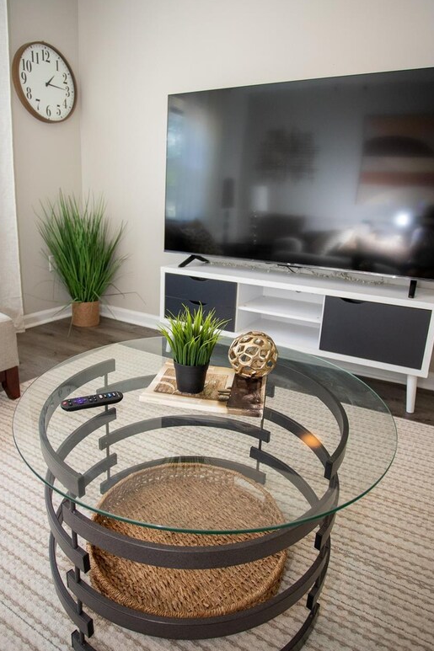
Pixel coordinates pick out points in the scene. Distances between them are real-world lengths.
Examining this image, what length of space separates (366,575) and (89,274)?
8.23ft

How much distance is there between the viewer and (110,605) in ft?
2.78

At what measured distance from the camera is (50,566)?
109 centimetres

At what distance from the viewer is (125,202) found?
315cm

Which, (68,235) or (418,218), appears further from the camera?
(68,235)

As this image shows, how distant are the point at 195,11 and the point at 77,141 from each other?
1.33 m

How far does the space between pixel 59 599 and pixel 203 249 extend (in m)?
2.01

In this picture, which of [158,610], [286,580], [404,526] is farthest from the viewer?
[404,526]

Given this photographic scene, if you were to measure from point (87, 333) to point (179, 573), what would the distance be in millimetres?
2213

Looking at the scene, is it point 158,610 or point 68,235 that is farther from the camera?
point 68,235

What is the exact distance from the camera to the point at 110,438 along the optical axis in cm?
111

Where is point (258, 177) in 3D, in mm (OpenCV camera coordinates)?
(245, -885, 2377)

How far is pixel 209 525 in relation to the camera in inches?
42.9

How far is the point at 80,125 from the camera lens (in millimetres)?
3199

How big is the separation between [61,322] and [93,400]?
2.30 metres

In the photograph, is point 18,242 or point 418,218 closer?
point 418,218

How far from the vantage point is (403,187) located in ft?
6.72

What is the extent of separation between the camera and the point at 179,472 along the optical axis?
1.27m

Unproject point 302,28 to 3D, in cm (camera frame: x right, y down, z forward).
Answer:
(49, -172, 226)

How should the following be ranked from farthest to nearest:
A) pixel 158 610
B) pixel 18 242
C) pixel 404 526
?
1. pixel 18 242
2. pixel 404 526
3. pixel 158 610

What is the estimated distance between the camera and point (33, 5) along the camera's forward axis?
264 centimetres

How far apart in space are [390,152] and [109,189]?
6.94ft

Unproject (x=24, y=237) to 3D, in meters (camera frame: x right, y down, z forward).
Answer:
(-1.43, -0.66, 2.95)
